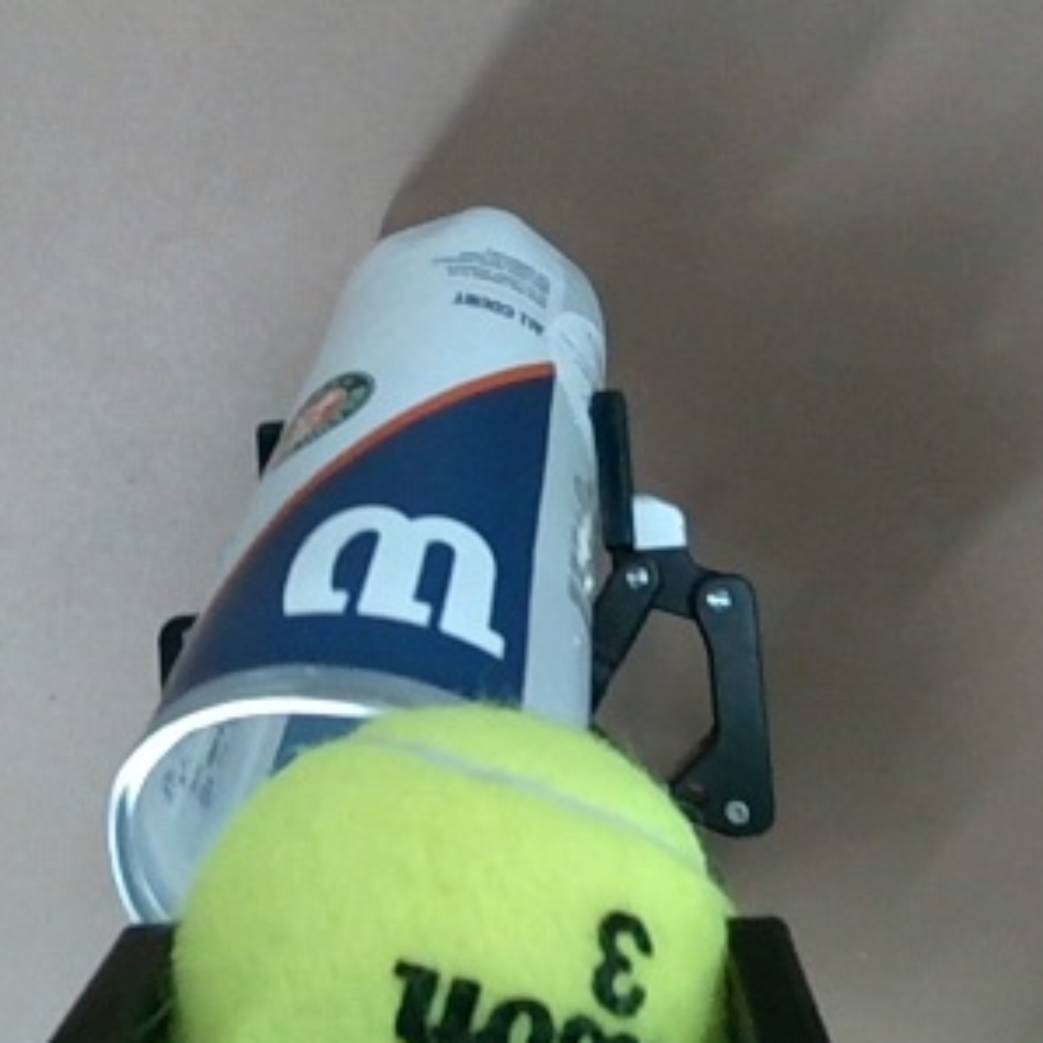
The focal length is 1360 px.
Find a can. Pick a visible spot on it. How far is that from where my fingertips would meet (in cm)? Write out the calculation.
Where the fingertips would meet: at (454, 974), depth: about 16.4 cm
Can: at (414, 554), depth: about 20.9 cm
Ahead = object depth - fingertip depth = 20.9 - 16.4 = 4.5 cm
Right of the fingertips: about -0.9 cm
Down from the fingertips: about -4.8 cm
Straight-line distance = sqrt(ahead^2 + right^2 + down^2) = sqrt(4.5^2 + (-0.9)^2 + (-4.8)^2) = 6.6 cm
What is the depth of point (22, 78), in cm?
35.2
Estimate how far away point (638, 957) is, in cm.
13.1
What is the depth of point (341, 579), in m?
0.202
